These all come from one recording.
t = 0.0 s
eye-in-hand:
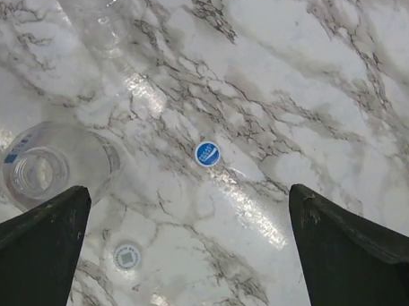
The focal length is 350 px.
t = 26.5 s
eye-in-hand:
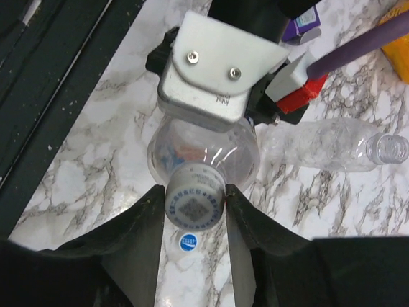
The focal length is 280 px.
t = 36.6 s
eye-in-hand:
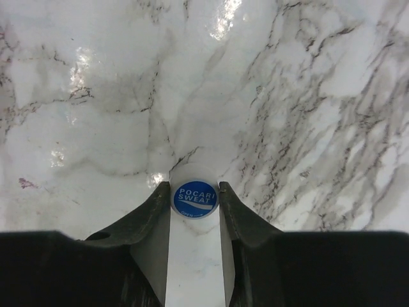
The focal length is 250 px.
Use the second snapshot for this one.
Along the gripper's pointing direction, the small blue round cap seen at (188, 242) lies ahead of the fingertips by eight centimetres.
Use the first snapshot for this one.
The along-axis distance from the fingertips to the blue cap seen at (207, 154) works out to seventeen centimetres.
